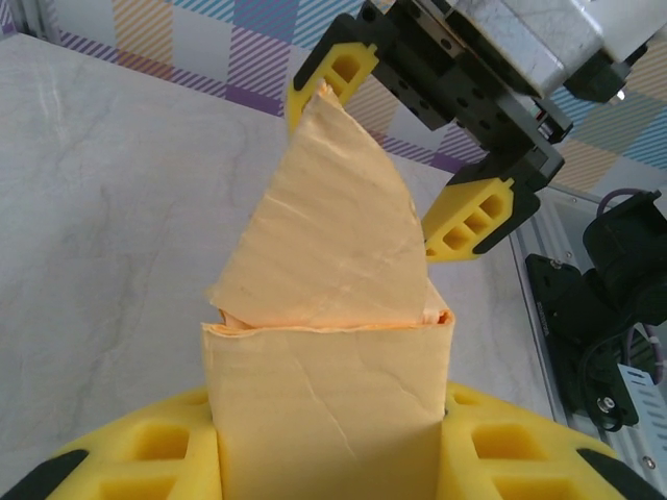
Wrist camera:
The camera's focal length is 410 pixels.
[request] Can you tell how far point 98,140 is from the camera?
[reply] 45.0 cm, roughly.
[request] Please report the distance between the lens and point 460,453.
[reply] 6.1 cm.
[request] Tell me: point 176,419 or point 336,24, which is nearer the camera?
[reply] Looks like point 176,419.
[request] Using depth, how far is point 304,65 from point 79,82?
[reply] Just about 47.2 cm.
